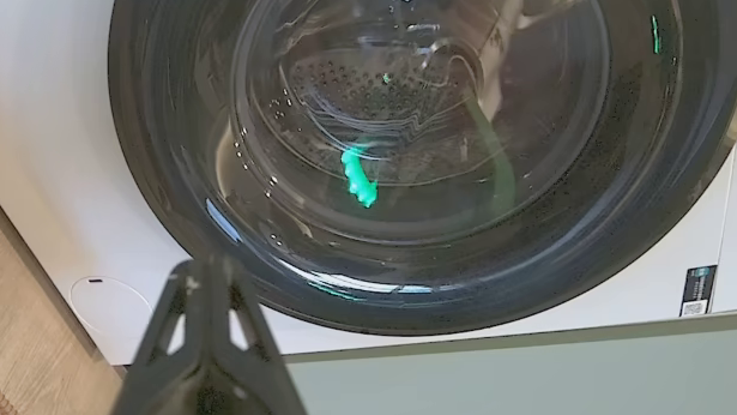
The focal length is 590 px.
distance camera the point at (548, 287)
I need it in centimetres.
58.3 centimetres
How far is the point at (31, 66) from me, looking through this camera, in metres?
0.473 metres
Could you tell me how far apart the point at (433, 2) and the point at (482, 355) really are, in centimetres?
41.7 centimetres
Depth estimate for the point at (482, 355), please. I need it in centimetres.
71.9 centimetres
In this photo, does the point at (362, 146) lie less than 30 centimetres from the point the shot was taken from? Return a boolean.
False
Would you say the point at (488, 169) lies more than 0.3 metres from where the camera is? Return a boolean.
True
